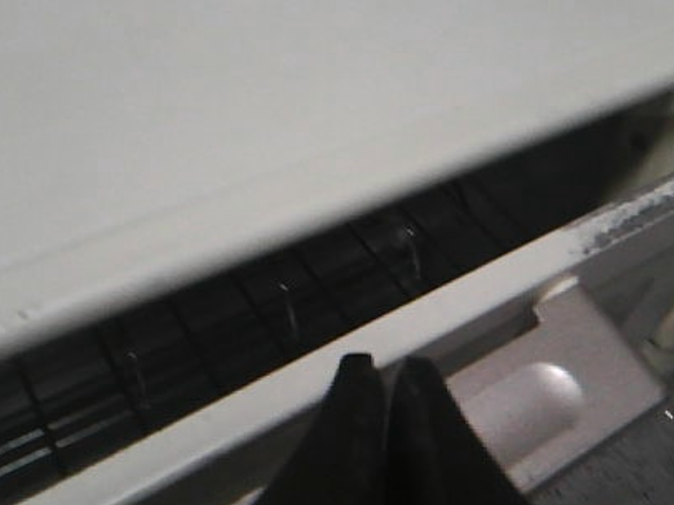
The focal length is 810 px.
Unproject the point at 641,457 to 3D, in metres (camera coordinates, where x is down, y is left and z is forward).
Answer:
(0.076, -0.114, 0.307)

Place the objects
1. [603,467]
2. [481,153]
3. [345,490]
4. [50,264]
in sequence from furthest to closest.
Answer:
[603,467] → [481,153] → [50,264] → [345,490]

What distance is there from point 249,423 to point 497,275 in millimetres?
65

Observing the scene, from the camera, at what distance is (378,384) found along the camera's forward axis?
0.10m

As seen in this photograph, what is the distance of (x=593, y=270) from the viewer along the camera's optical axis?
0.19 meters

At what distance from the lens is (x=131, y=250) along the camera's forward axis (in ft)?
0.45

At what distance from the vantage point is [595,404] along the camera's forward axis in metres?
0.16

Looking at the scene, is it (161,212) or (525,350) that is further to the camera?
(525,350)

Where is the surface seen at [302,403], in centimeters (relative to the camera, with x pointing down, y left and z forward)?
(2.7, 0.6, 15.1)

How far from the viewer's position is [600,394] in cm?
16.4

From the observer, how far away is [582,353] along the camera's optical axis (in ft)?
0.56

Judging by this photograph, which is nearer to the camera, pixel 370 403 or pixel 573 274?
pixel 370 403

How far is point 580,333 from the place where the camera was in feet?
0.57

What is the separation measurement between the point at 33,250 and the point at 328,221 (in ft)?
0.16

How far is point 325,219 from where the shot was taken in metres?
0.15

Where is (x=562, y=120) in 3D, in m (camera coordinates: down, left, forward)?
(-0.028, -0.048, 0.171)

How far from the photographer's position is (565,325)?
17.6 centimetres

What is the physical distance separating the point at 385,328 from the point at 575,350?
41 mm

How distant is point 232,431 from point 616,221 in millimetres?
105

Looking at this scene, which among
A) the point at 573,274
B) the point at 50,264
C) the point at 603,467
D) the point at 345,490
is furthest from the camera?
the point at 603,467

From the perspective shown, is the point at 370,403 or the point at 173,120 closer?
the point at 370,403

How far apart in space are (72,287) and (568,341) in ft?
0.33
